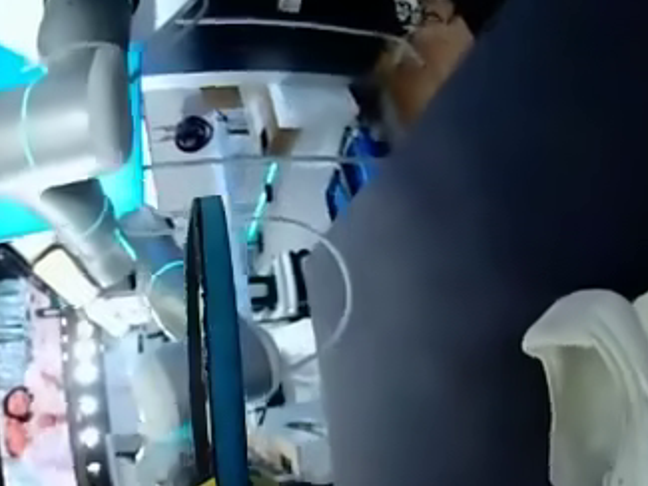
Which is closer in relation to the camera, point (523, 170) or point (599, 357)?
point (599, 357)

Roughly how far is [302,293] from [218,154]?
4.068ft

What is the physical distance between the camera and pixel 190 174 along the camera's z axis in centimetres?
397.1

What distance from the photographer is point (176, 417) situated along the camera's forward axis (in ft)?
1.308

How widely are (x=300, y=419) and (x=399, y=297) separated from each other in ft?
10.282

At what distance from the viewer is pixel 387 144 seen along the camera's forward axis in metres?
2.167

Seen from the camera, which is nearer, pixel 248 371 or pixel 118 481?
pixel 248 371

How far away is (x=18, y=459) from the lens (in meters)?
4.366

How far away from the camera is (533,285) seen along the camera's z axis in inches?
15.22

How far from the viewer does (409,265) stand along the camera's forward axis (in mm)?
623

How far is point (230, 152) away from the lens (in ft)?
9.038

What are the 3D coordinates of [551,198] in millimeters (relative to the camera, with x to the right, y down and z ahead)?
(217, -50, 360)

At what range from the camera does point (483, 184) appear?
45.6 centimetres

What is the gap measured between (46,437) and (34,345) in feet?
4.638

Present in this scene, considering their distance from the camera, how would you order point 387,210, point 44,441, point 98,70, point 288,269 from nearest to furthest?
point 98,70 → point 387,210 → point 288,269 → point 44,441

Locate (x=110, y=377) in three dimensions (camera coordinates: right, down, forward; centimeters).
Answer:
(-304.8, 189.2, 528.0)

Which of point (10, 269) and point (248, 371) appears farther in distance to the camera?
point (10, 269)

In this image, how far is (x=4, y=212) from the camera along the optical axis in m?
1.129

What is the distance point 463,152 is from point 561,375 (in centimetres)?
29.9

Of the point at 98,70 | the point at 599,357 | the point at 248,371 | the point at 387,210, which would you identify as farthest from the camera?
the point at 387,210

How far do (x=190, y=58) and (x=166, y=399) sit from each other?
5.742 feet

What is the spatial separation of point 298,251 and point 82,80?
3127mm

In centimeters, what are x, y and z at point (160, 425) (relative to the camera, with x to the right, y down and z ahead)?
(-17.5, 19.7, 40.2)
